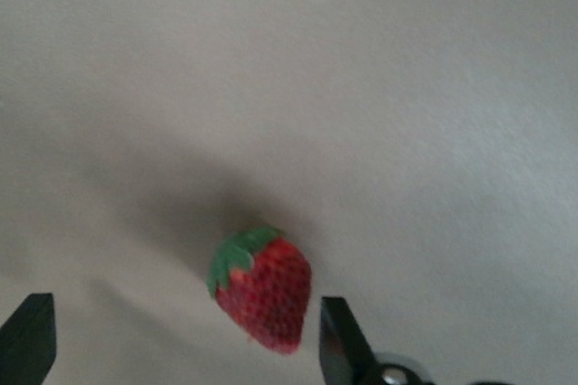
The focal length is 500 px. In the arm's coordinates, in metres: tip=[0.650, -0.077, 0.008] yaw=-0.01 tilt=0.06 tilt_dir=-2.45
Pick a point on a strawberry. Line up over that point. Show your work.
Strawberry: at (260, 282)
Where the gripper would land: (196, 290)
Error right in the picture ≈ 0.022 m
Error up in the picture ≈ 0.016 m
Picture right, in the arm's axes = (cos(yaw), sin(yaw)) = (cos(-0.01), sin(-0.01)) = (1.000, -0.010)
Picture up, in the arm's axes = (-sin(yaw), cos(yaw)) = (0.010, 1.000)
Move = error right × picture right + error up × picture up = 0.022 × (1.000, -0.010) + 0.016 × (0.010, 1.000) = (0.022, 0.016) m
Goal = tip + move = (0.650, -0.077) + (0.022, 0.016) = (0.672, -0.061) m
Length of the move = √(0.022² + 0.016²) = 0.027 m
Already lined up (within 0.02 m)? 0.027 ≥ 0.02, so no
